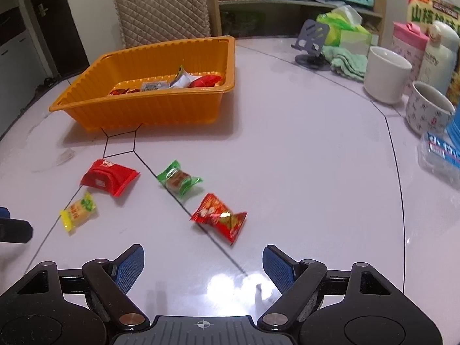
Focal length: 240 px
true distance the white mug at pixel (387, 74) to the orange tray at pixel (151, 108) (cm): 38.0
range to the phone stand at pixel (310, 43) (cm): 38.5
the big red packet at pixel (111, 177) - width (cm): 3.5
